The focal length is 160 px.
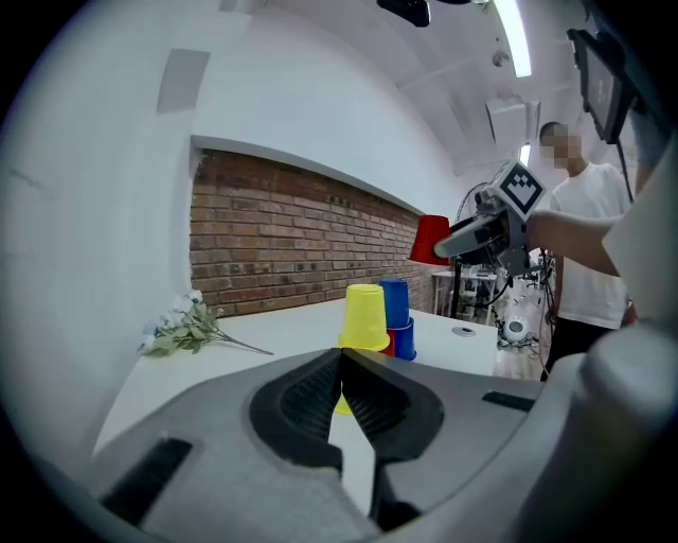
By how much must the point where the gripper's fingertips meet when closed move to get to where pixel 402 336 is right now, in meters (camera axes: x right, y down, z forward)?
(0.101, 0.060, 0.147)

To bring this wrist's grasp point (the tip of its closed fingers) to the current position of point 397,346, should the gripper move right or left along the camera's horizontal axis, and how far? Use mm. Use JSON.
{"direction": "right", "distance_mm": 97}

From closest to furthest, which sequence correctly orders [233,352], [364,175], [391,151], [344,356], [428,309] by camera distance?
[344,356] < [233,352] < [364,175] < [391,151] < [428,309]

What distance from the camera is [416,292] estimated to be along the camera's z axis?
173.4cm

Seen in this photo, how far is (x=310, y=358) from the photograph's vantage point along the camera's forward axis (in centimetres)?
9.0

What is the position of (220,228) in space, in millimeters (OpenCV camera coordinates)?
(-505, -185, 579)

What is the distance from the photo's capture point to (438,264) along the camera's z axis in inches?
8.42

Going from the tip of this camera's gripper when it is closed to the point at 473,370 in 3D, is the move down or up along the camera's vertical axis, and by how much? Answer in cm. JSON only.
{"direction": "down", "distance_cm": 12.4}

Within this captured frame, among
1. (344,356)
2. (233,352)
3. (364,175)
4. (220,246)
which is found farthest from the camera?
(364,175)

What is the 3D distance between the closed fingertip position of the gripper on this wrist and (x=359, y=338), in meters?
0.087

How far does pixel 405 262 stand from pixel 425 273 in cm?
55.8

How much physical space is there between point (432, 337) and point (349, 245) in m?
0.787

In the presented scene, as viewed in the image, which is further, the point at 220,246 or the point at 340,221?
the point at 340,221

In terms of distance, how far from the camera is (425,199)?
150.7 centimetres

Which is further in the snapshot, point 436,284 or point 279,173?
point 436,284

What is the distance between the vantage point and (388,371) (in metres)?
0.073

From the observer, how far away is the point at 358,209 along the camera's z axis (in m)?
1.082

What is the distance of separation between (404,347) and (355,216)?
3.133ft

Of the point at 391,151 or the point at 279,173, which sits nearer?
the point at 279,173

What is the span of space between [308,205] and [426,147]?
77.03 inches

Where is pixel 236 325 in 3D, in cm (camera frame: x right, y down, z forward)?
(-30.1, 15.7, 41.1)

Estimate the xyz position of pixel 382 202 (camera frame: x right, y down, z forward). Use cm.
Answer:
(36.6, -58.7, 125.8)

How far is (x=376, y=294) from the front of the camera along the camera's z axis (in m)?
0.196

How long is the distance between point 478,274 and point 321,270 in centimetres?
227.8

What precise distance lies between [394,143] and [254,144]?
46.28 inches

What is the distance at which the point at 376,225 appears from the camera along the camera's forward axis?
121.3 centimetres

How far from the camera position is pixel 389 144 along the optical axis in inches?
41.95
